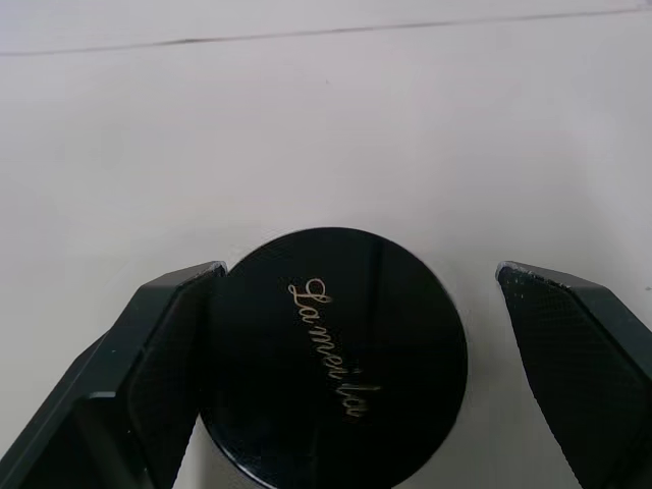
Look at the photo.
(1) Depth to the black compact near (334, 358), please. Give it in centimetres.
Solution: The camera is 7.5 centimetres from the black compact near (334, 358).
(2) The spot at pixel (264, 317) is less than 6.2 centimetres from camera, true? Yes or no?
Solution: no
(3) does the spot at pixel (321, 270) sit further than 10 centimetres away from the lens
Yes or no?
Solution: no
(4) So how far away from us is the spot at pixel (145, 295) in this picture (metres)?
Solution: Roughly 0.073 metres.
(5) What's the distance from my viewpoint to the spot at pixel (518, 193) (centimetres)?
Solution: It's roughly 12.1 centimetres from the lens.
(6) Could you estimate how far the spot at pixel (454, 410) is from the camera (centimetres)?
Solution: Depth: 7.0 centimetres.
